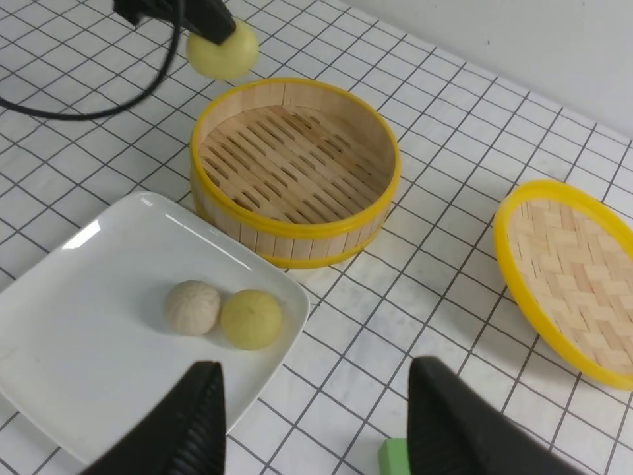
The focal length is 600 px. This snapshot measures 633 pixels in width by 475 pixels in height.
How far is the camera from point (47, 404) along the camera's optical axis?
0.49 m

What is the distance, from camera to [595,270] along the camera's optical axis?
639mm

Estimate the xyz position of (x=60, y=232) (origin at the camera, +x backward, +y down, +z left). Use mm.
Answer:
(-606, -5, 263)

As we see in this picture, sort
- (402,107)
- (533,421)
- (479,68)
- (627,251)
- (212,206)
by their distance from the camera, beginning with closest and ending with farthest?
1. (533,421)
2. (212,206)
3. (627,251)
4. (402,107)
5. (479,68)

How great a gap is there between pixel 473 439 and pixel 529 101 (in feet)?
2.70

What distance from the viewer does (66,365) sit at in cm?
51.4

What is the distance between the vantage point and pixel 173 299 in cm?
53.0

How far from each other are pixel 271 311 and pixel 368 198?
18.0cm

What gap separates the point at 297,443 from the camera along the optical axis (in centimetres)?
50.4

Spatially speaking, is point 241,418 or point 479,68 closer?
point 241,418

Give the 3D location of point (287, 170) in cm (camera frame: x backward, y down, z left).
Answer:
(-65.6, -7.3, 3.2)

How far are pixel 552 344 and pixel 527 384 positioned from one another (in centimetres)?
5.3

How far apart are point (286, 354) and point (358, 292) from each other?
112 mm

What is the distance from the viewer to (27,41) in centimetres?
79.1

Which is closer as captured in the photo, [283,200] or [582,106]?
[283,200]

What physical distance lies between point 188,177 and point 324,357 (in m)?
0.26

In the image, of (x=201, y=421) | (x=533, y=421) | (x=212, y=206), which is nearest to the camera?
(x=201, y=421)

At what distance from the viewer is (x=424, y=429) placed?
0.11 m

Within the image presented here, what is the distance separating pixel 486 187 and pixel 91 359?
1.570ft

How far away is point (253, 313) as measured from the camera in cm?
52.6

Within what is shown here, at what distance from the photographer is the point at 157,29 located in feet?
2.75

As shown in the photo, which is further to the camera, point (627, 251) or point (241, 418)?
point (627, 251)

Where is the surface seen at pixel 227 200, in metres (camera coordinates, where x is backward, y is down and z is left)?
(-0.577, -0.036, 0.086)
